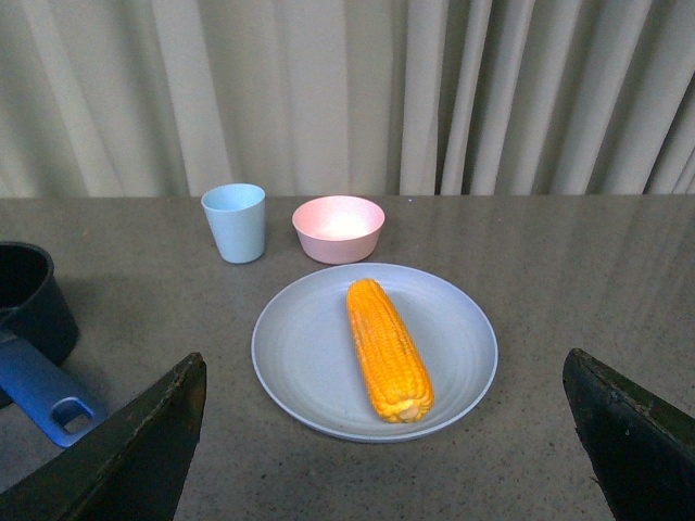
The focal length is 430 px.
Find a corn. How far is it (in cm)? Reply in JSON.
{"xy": [396, 379], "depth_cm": 33.1}
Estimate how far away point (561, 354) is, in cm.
41.2
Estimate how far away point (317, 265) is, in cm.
54.0
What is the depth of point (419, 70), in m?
0.601
